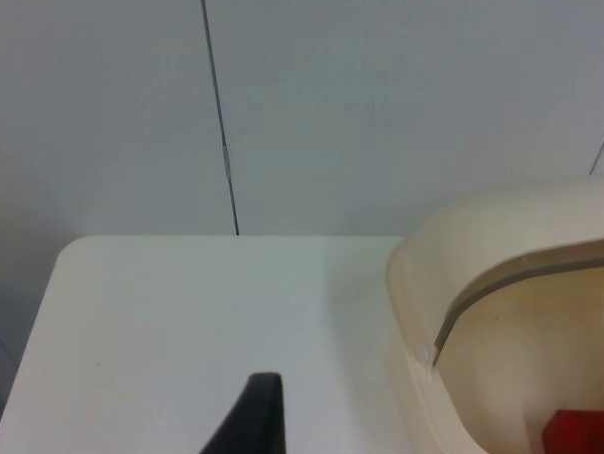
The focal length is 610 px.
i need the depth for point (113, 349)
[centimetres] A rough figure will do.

65 centimetres.

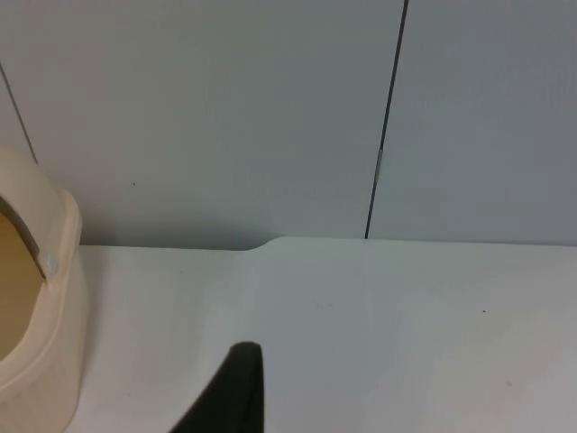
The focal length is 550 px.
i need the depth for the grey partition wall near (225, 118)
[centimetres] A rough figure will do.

59 centimetres.

